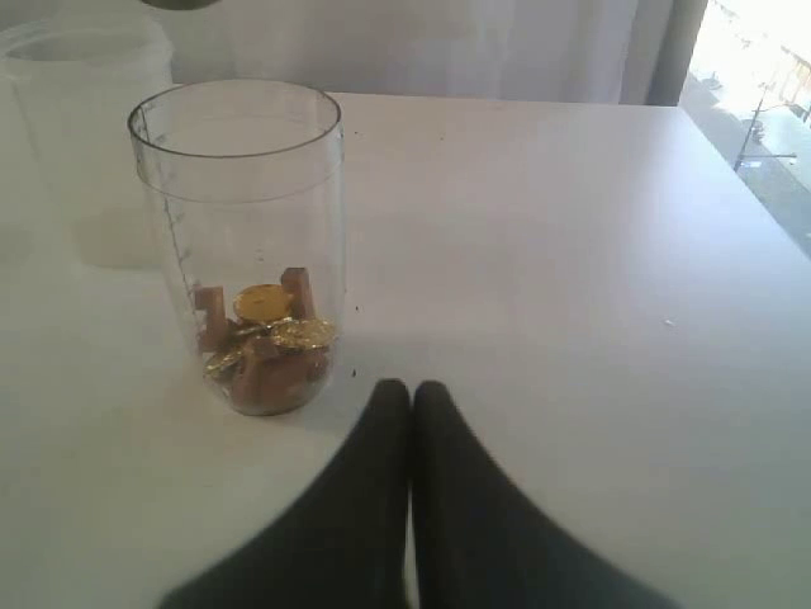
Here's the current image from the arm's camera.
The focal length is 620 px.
- How far is the measuring cup at <241, 216> from where the fingertips are (meters)?
- Approx. 0.160m
